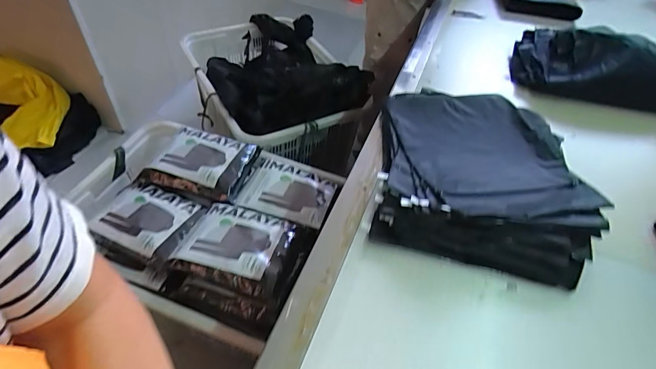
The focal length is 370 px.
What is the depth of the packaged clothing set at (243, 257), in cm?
94.4
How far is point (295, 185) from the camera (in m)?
1.104
